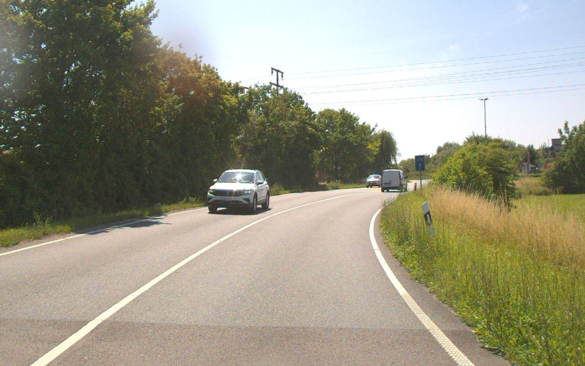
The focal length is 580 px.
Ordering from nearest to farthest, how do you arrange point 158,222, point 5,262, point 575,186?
point 5,262, point 158,222, point 575,186

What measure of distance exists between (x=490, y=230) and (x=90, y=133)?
1609 centimetres

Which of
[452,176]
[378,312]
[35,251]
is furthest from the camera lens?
[452,176]

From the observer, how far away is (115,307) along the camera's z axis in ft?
21.8

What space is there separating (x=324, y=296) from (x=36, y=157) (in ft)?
43.5

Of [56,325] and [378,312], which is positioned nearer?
[56,325]

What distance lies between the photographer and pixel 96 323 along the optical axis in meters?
5.94

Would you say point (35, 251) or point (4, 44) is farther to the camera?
point (4, 44)

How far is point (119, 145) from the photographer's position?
2327cm

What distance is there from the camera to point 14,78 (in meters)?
19.2

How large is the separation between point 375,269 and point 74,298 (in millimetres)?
4873

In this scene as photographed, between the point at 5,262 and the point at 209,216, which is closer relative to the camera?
the point at 5,262

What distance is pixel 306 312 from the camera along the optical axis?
6.74 metres

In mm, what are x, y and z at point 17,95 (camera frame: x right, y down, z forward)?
(-8506, -2573, 17850)

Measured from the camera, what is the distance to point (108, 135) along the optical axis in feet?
72.7

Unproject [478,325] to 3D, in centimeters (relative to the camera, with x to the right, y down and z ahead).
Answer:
(194, 142, 613)

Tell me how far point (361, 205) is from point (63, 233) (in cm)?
1779

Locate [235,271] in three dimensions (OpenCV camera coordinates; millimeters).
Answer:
(-920, 1371, 9407)

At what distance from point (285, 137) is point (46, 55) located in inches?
1186

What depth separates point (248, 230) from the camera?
16.2m

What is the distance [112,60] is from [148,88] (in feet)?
11.8

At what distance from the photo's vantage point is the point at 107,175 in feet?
71.5

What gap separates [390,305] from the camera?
7.11m
